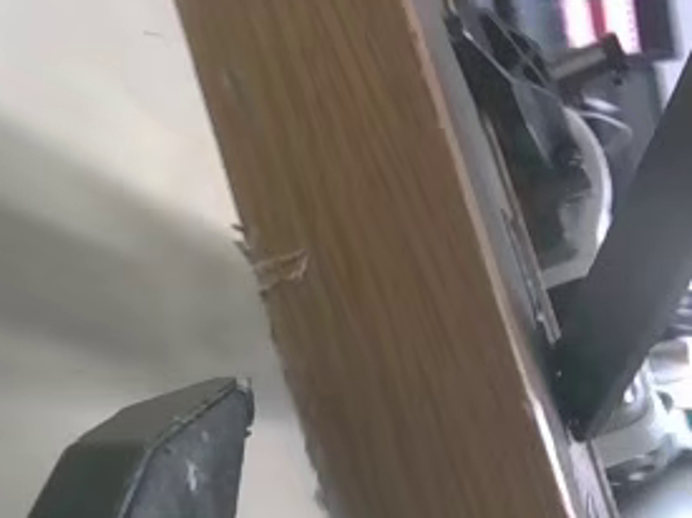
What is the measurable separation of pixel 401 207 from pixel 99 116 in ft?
0.624

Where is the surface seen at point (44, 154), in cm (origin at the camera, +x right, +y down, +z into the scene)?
(-7.1, -2.4, 24.7)

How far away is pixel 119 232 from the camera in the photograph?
268mm

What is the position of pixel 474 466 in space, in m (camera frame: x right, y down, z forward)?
(0.012, 0.019, 0.090)

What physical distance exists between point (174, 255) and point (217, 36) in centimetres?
19.7

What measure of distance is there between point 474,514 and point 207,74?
0.160ft

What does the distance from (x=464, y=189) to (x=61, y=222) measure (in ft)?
0.574

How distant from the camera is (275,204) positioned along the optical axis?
0.313ft

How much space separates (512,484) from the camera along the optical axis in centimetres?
9.0

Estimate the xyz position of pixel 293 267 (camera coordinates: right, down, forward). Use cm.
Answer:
(-0.5, 0.1, 9.5)

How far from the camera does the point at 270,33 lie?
0.316ft

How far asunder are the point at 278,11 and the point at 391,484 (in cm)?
4.6

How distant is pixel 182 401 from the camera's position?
88 mm

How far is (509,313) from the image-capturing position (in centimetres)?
9.8

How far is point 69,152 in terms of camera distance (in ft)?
0.837

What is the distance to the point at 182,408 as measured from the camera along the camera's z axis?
0.086 metres

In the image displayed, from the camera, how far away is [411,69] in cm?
9.4
